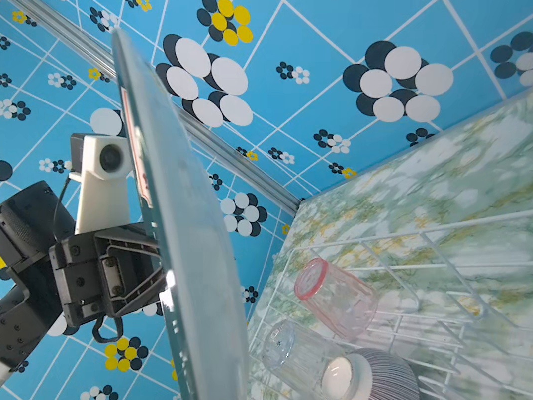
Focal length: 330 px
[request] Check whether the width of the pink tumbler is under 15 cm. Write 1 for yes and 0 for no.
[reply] 1
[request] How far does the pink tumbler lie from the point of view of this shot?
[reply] 45 cm
